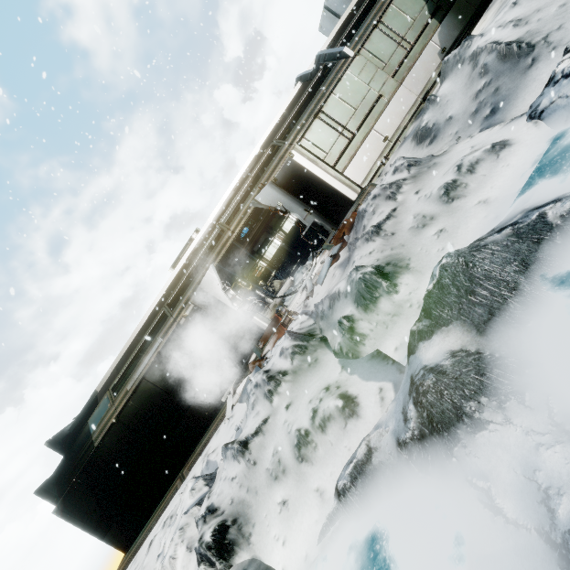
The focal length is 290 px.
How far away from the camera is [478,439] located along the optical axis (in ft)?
8.44

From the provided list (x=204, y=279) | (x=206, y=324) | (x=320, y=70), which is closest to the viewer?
(x=204, y=279)

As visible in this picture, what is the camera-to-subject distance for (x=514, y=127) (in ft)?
16.4

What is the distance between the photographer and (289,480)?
4.41 metres

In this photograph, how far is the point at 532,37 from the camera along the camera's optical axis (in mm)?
5496

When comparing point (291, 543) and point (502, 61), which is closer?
point (291, 543)

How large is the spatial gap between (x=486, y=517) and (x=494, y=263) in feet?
7.78

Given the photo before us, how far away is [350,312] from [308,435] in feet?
7.03

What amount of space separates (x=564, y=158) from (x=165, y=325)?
10531mm

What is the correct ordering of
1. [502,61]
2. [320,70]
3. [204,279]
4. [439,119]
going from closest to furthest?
1. [502,61]
2. [439,119]
3. [204,279]
4. [320,70]

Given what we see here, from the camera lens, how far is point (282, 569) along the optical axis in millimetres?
3784

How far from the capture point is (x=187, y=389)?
960 centimetres

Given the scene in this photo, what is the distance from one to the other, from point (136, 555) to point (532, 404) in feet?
37.5

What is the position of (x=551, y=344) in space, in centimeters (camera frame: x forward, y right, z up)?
(267, 241, -54)

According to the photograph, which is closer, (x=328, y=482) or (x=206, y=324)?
(x=328, y=482)

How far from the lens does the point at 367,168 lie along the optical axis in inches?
386

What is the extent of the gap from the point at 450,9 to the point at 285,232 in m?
11.7

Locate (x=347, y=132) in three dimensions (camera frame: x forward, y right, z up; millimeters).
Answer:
(9735, 2069, 5091)

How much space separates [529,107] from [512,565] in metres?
6.38

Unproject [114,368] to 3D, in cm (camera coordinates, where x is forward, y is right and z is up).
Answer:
(1221, -711, -347)

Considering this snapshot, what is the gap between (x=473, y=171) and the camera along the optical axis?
16.4ft

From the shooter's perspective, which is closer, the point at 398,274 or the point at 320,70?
the point at 398,274

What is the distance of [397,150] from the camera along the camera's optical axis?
957cm
